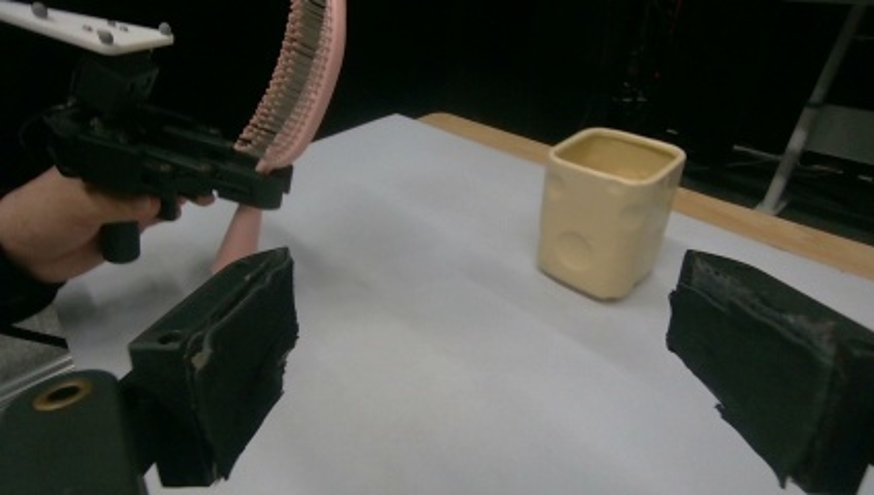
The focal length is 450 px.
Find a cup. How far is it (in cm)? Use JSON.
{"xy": [623, 236], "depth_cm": 31.4}
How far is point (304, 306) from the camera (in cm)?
37.0
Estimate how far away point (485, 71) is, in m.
1.613
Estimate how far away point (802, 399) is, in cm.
6.4
